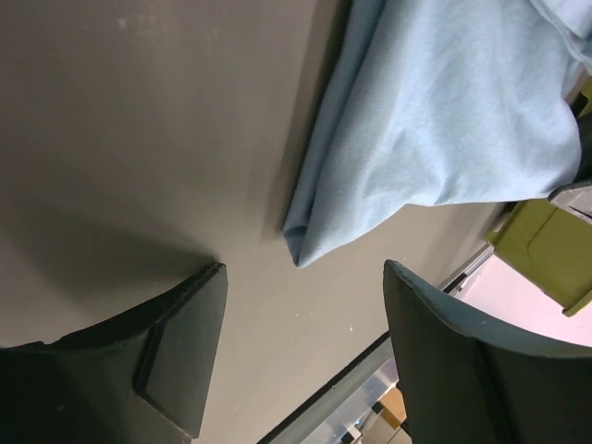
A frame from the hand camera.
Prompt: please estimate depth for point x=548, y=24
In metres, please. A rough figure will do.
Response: About 0.17m

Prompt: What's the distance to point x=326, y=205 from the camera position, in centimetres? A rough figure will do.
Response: About 15cm

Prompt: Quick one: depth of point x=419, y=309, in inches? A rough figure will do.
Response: About 4in

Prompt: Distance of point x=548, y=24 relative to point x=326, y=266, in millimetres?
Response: About 169mm

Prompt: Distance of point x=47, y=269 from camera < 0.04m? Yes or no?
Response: No

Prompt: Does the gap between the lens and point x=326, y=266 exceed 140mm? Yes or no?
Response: Yes

